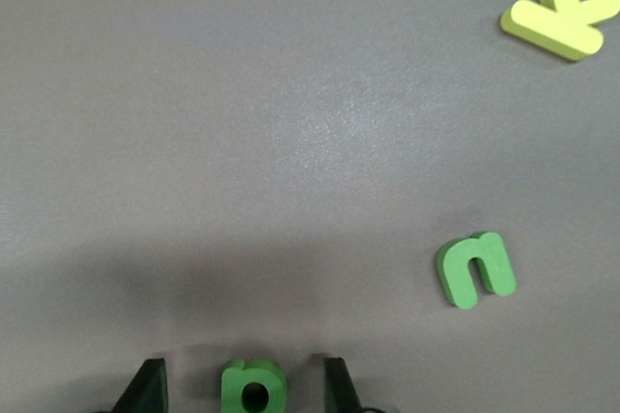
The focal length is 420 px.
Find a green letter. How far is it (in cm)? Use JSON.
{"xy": [484, 247], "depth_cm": 14.9}
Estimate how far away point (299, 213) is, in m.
0.157
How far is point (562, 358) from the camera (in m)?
0.158
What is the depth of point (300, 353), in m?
0.160
